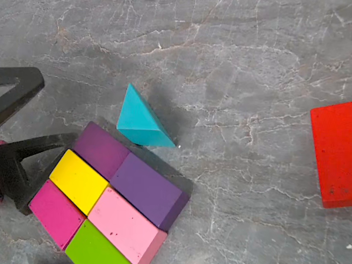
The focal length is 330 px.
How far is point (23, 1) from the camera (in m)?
0.46
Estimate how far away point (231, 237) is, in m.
0.23
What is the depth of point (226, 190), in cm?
23.9
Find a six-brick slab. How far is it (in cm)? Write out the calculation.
Position in the image: (111, 209)
Edge pixels: (70, 258), (144, 163)
Size in pixels = √((144 − 70)² + (258 − 163)²) = 120 px
True size ≈ 8.8 cm
Distance from the camera = focal length × true size / size in pixels = 330 × 8.8 / 120 = 24.2 cm
